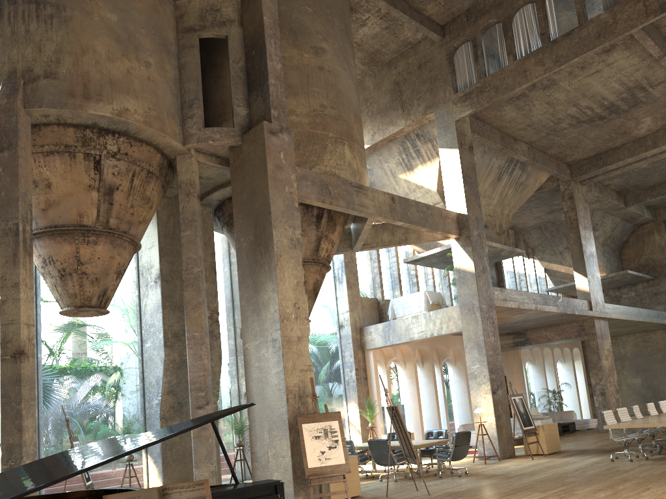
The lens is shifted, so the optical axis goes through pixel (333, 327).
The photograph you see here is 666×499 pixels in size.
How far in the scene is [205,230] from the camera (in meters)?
12.7

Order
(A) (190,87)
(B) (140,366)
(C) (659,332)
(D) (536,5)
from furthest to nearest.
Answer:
(B) (140,366)
(C) (659,332)
(D) (536,5)
(A) (190,87)

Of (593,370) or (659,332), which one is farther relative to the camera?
(659,332)

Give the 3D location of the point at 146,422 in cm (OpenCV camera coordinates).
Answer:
(-390, 201, 1196)

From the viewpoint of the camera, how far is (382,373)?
55079 millimetres

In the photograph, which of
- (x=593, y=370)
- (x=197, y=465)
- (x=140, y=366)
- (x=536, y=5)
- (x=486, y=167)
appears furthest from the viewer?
(x=140, y=366)

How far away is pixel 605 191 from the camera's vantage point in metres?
22.6

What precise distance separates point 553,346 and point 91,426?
33.4 metres

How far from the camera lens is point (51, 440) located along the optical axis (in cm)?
4125

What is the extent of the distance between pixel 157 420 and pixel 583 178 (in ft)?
54.6

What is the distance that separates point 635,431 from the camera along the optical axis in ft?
41.2

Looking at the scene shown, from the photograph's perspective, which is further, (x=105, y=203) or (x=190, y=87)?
(x=190, y=87)

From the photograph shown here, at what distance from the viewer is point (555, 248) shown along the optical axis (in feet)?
85.5

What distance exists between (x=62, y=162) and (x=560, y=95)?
1275cm

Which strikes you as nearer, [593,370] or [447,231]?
[447,231]

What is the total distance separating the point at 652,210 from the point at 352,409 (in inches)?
724

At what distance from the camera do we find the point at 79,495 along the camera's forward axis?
285 cm

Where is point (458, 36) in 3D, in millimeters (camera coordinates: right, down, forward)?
(3316, -7665, 15058)

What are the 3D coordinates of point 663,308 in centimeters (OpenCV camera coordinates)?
(1515, -81, 2619)

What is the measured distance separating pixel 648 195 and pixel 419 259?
37.8 ft

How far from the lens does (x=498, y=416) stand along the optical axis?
1404 centimetres

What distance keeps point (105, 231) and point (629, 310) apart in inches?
777

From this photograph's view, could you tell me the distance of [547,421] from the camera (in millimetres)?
44557
